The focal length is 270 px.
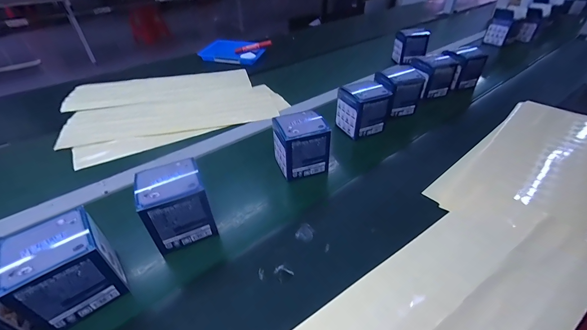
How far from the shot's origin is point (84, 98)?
2.332ft

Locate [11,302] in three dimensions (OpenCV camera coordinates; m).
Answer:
(-0.265, 0.129, 0.246)

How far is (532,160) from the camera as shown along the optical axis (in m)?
0.884

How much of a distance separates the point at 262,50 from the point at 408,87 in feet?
1.864

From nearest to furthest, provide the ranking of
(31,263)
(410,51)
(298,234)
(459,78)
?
(31,263), (298,234), (459,78), (410,51)

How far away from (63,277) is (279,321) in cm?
23.5

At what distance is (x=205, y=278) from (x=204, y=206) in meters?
0.096

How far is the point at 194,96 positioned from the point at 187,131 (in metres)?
0.174

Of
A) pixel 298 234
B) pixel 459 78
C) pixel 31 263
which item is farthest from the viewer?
pixel 459 78

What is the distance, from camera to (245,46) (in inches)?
39.47

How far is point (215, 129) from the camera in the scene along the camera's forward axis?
0.610m

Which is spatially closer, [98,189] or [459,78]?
[98,189]

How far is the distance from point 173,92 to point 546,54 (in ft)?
4.624

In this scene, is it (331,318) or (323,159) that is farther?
(323,159)

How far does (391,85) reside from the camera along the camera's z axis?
1.994 feet

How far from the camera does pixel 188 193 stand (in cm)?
33.5

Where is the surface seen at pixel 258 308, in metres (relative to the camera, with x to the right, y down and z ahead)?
(-0.044, 0.176, 0.326)

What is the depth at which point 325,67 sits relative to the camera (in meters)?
1.296

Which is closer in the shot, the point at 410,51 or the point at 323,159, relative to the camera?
the point at 323,159

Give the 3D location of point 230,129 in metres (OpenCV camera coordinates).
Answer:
(-0.143, -0.079, 0.603)

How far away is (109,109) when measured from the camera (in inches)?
26.22

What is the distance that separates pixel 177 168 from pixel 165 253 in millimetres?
120

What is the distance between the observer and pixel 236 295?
0.331 m
